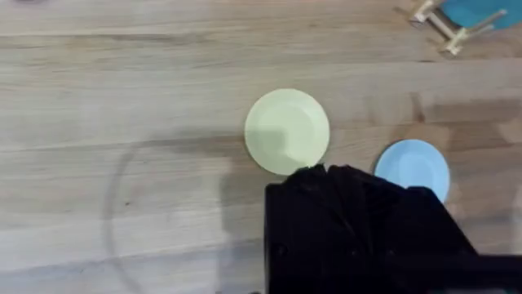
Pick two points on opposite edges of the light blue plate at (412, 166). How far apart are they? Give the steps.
Real size ≈ 10.7 cm
Edge pixels: (383, 152), (450, 178)
Apparent size = √((450 − 383)² + (178 − 152)²) = 72 px
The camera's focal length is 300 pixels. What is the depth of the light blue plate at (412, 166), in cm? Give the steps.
Distance = focal length × real size / apparent size = 300 × 10.7 / 72 = 44.6 cm
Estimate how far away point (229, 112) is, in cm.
39.2
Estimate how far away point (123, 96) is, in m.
0.374
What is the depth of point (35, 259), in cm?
35.0
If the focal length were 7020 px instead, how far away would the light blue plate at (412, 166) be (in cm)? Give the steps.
Distance = focal length × real size / apparent size = 7020 × 10.7 / 72 = 1043.2 cm
